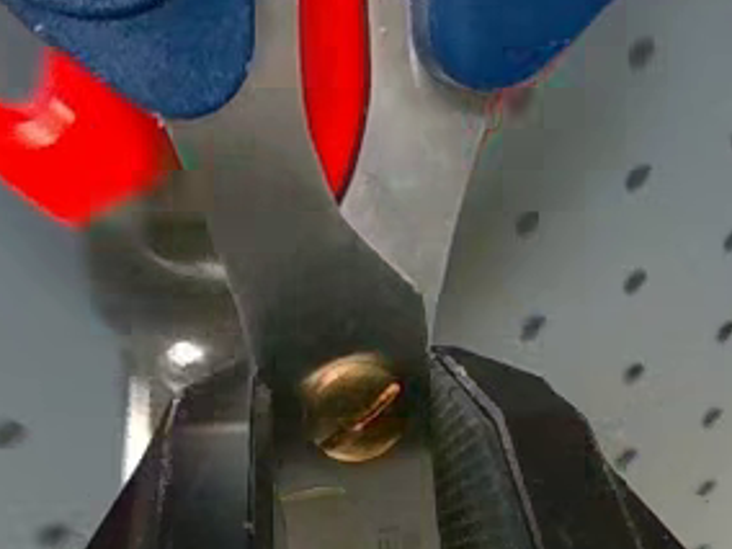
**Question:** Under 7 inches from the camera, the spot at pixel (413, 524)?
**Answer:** Yes

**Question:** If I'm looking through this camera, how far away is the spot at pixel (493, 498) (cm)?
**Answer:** Around 7.8 centimeters.

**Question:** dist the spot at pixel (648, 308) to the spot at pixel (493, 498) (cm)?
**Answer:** It comes to 14.2 centimeters.

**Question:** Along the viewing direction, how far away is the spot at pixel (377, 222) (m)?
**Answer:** Roughly 0.092 meters.

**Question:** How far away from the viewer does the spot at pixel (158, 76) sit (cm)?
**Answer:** Around 7.7 centimeters.

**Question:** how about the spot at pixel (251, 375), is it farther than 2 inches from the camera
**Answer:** Yes

